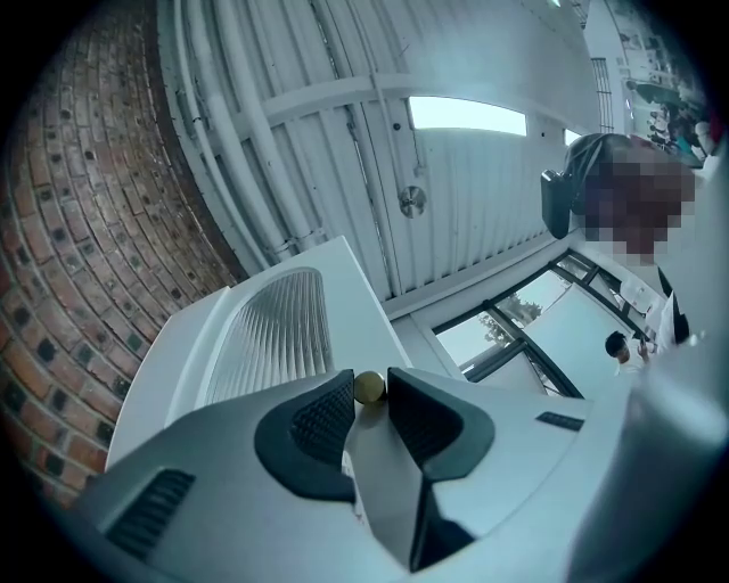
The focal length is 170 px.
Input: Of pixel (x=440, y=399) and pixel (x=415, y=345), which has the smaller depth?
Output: pixel (x=440, y=399)
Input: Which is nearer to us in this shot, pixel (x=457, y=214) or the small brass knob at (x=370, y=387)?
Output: the small brass knob at (x=370, y=387)
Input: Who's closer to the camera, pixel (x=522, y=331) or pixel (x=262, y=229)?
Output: pixel (x=262, y=229)
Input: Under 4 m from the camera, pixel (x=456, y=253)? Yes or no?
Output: yes
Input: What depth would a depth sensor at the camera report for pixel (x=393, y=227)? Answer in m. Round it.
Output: 1.5 m
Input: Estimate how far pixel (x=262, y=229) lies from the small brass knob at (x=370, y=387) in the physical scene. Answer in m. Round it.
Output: 1.0 m
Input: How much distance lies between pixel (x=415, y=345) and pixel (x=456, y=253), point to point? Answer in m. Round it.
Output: 1.1 m
